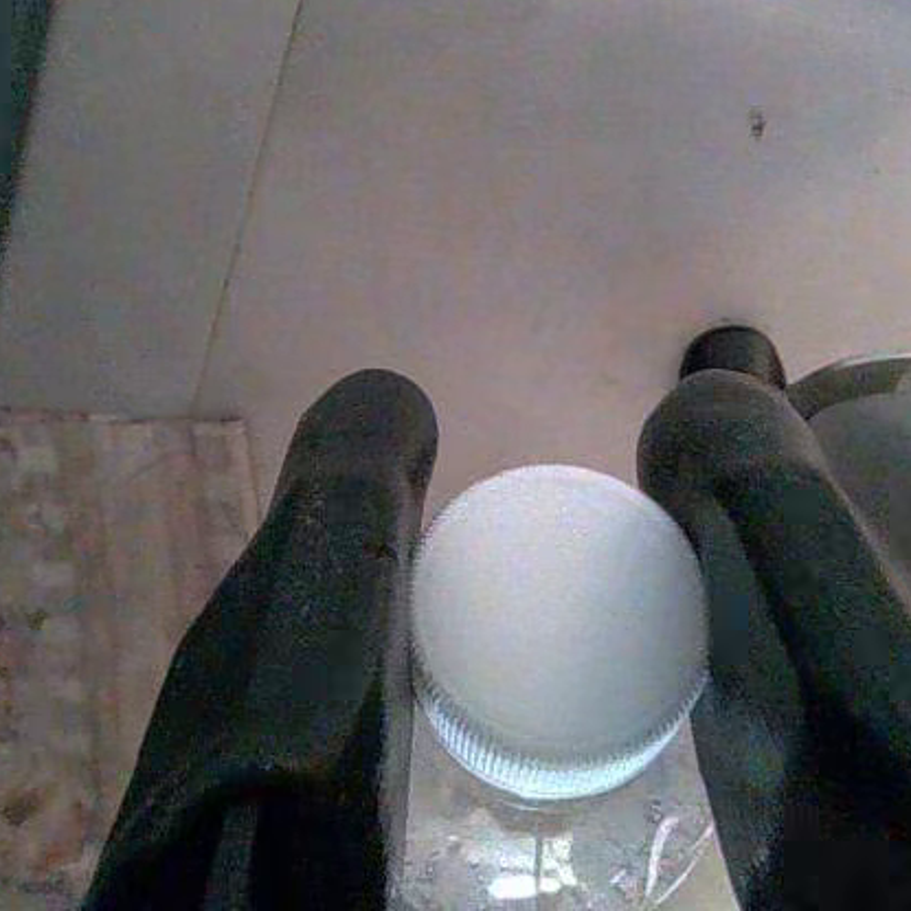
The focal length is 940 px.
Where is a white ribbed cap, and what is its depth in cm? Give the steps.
Pixel: (560, 626)
Endpoints: (547, 466), (572, 799)
Span in pixels = sqrt((572 - 547)^2 + (799 - 466)^2) = 334 px
True span ≈ 2.8 cm
Depth = focal length * true span / span in pixels = 940 * 2.8 / 334 = 7.9 cm
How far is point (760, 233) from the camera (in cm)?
60.3
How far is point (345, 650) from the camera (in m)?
0.063
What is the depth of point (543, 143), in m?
0.620
